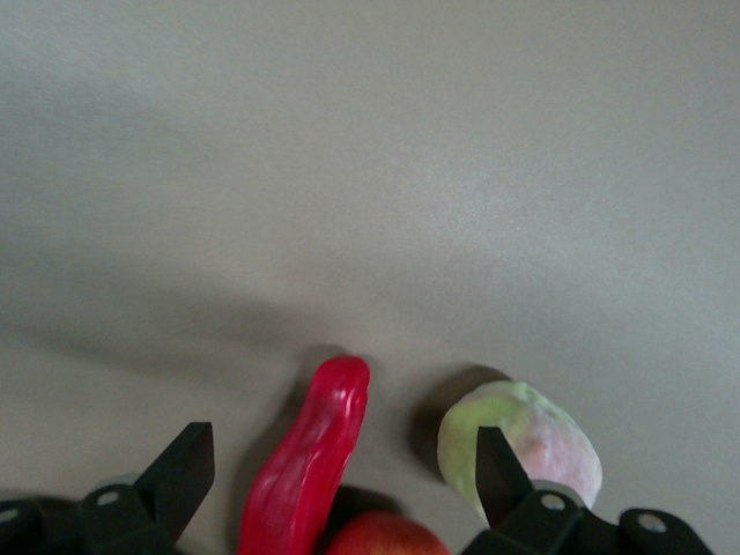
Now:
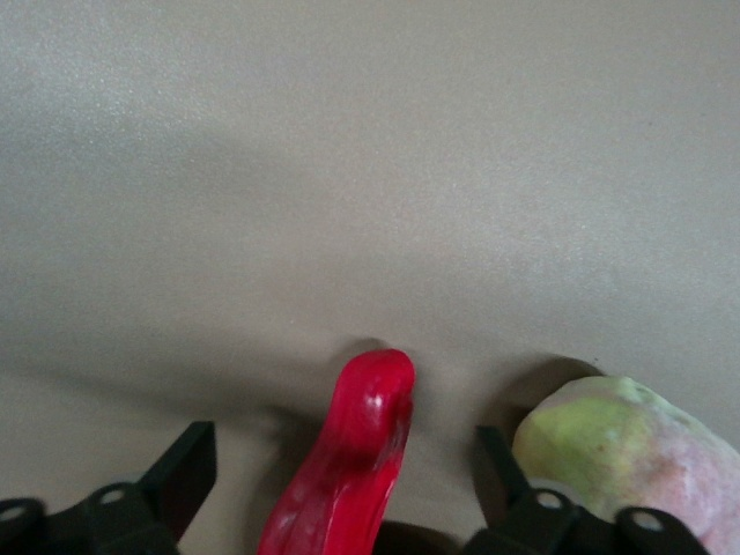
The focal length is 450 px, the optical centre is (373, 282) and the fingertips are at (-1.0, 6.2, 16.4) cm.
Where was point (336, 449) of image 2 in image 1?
[310, 429]
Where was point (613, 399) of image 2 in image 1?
[509, 398]
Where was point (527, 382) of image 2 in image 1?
[453, 382]
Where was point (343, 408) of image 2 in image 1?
[317, 399]
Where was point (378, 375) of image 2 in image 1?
[344, 375]
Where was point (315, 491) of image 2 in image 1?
[292, 458]
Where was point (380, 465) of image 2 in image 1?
[341, 442]
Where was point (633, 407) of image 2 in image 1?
[520, 404]
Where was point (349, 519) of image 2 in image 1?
[317, 481]
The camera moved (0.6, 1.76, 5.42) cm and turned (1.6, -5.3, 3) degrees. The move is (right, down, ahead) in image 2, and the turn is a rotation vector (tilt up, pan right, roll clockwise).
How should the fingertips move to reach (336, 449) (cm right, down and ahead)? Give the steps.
Same point in image 1: (310, 429)
Lens distortion: small
With the camera's turn undone = (310, 429) rotated by (-1.6, 5.3, -3) degrees = (360, 444)
Parallax in x = 360 - 336 = 24 px
Pixels from centre = 360 - 373 = -13 px
Depth = (focal length · move right - pixels from centre · move ahead) / parallax = (450 · 0.6 - (-13) · 5.42) / 24 = (270 - (-70.46)) / 24 = 340.46 / 24 = 14.2 cm
Right of the camera = (x - centre x) · depth / focal length = (336 - 373) · 14.2 / 450 = -1.2 cm
Down from the camera = (y - centre y) · depth / focal length = (449 - 282) · 14.2 / 450 = 5.3 cm
Offset = (right, down, depth) - fingertips = (-1.2, 5.3, 14.2) - (-1.0, 6.2, 16.4) = (-0.2, -0.9, -2.2) cm
If I closed now, would that point be between the fingertips? maybe
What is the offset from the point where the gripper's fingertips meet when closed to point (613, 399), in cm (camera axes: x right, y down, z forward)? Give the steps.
Same point in image 1: (509, 398)
Lens distortion: small
With the camera's turn undone = (509, 398) rotated by (-1.6, 5.3, -3) degrees = (564, 407)
Parallax in x = 564 - 613 = -49 px
Pixels from centre = 564 - 373 = 191 px
Depth = (focal length · move right - pixels from centre · move ahead) / parallax = (450 · 0.6 - 191 · 5.42) / (-49) = (270 - 1035.22) / (-49) = -765.22 / (-49) = 15.6 cm
Right of the camera = (x - centre x) · depth / focal length = (613 - 373) · 15.6 / 450 = 8.3 cm
Down from the camera = (y - centre y) · depth / focal length = (399 - 282) · 15.6 / 450 = 4.1 cm
Offset = (right, down, depth) - fingertips = (8.3, 4.1, 15.6) - (-1.0, 6.2, 16.4) = (9.3, -2.1, -0.8) cm
If I closed now, would that point be between the fingertips? no
